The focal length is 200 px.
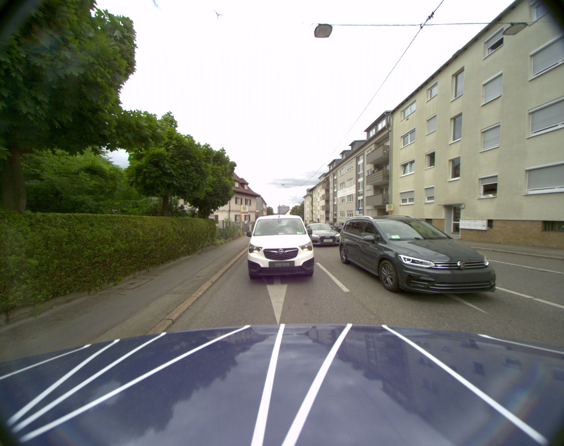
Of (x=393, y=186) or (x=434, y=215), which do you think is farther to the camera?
(x=393, y=186)

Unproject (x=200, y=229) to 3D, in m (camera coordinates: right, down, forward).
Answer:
(-3.94, 0.19, 9.49)

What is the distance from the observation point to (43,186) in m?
7.60

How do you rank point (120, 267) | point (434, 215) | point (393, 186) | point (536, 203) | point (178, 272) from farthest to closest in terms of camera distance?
point (393, 186) > point (434, 215) > point (536, 203) > point (178, 272) > point (120, 267)

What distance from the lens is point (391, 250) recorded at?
4338 mm

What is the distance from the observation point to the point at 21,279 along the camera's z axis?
282 centimetres

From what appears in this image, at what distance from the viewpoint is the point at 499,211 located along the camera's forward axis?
37.9 feet

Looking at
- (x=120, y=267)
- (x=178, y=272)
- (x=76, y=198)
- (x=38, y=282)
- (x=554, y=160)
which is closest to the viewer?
(x=38, y=282)

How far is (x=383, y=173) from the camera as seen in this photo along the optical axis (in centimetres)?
2225

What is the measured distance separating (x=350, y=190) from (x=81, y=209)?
33.4 metres

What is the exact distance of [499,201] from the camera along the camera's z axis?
454 inches

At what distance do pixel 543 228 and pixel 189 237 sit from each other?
16.7 metres

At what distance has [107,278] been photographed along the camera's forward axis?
14.2ft

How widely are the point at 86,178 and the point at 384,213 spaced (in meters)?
27.4

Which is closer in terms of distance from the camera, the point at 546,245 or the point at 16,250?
the point at 16,250

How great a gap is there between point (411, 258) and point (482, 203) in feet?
44.0

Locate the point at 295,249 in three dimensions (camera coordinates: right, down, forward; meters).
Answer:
(0.30, 0.57, 4.74)

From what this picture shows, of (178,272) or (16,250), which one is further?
(178,272)

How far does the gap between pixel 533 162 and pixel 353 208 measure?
933 inches

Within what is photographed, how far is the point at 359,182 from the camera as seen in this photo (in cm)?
3117

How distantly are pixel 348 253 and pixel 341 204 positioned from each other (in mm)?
34803

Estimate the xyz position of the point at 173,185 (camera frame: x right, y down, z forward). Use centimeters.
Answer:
(-365, -131, 659)

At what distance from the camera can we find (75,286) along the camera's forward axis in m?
3.63
